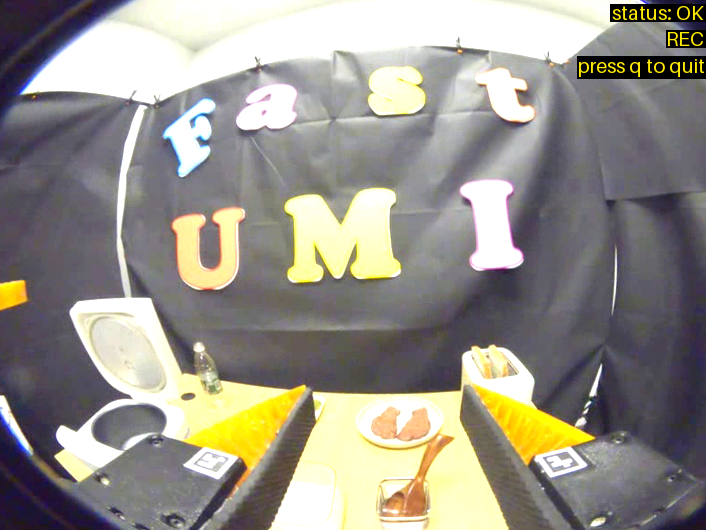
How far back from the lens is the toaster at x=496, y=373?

About 51.4 centimetres from the camera.

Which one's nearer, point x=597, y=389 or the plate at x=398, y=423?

It looks like the plate at x=398, y=423 is nearer.

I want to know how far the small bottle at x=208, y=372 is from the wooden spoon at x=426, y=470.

Straight line: 62.6 centimetres.

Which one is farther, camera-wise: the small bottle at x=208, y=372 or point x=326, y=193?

The more distant is point x=326, y=193.

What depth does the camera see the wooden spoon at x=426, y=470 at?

The camera is 30.6 centimetres from the wooden spoon at x=426, y=470.

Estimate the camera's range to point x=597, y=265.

Somewhere near 72.1 centimetres.

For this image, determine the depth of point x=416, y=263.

86.7 centimetres or so.

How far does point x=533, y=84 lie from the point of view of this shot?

I'd estimate 78.9 centimetres.

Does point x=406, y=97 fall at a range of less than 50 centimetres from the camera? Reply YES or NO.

NO

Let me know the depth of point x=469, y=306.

82.4 centimetres.

